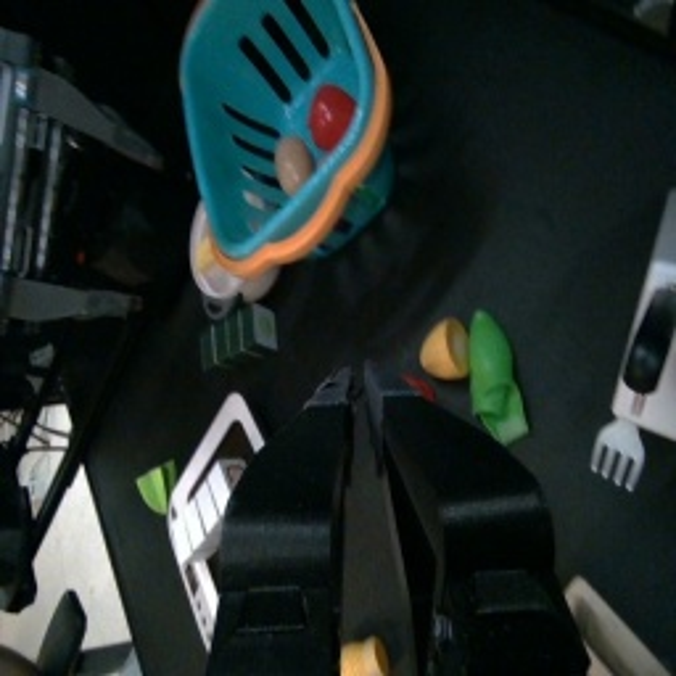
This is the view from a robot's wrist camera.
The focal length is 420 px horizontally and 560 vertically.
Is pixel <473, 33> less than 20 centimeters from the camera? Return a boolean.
False
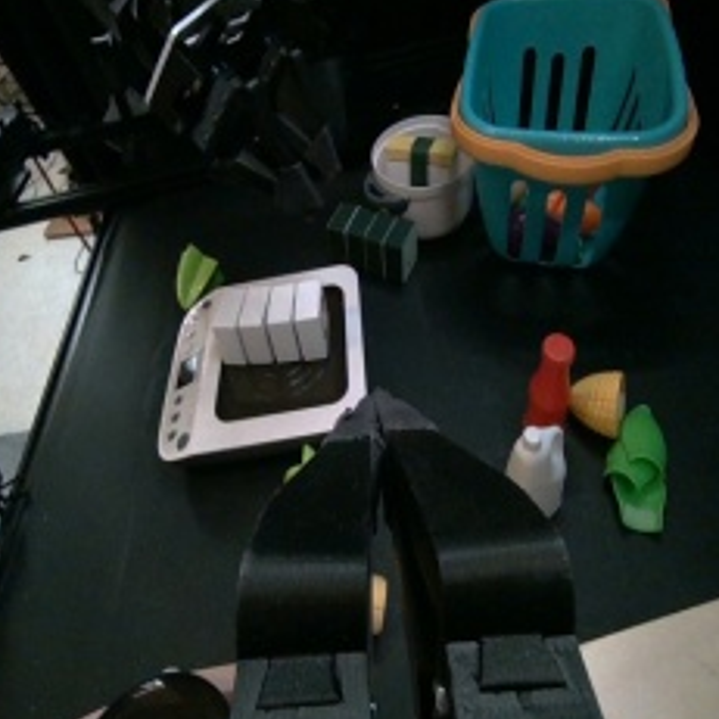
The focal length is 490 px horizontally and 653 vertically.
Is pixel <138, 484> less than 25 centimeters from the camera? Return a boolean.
False
